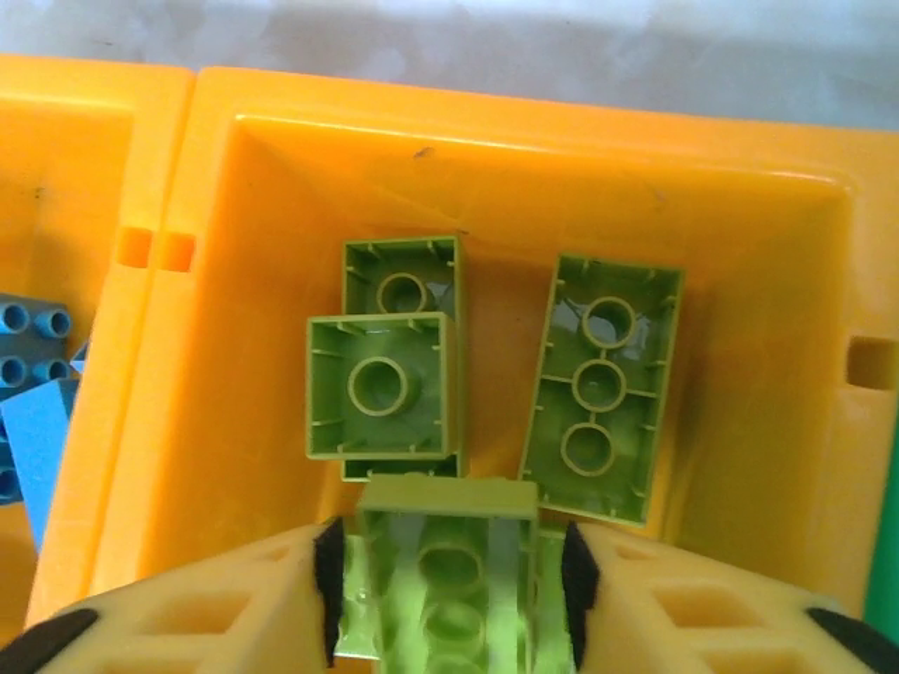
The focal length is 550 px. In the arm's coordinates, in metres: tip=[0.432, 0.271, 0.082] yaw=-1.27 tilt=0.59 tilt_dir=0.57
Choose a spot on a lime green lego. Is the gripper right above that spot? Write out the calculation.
Lime green lego: pixel (450, 562)
Where the gripper would land: (455, 548)
Offset right in the picture: about -0.002 m
Offset up in the picture: about -0.004 m
Picture right, in the arm's axes = (cos(yaw), sin(yaw)) = (cos(-1.27), sin(-1.27)) = (0.296, -0.955)
Picture up, in the arm's axes = (-sin(yaw), cos(yaw)) = (0.955, 0.296)
Move = offset right * picture right + offset up * picture up = -0.002 * (0.296, -0.955) + (-0.004) * (0.955, 0.296) = (-0.004, 0.001) m
New position = tip + move = (0.432, 0.271) + (-0.004, 0.001) = (0.428, 0.272) m
Length of the move = sqrt((-0.004)^2 + 0.001^2) = 0.004 m
Lined up (within 0.02 m)? 0.004 < 0.02, so yes
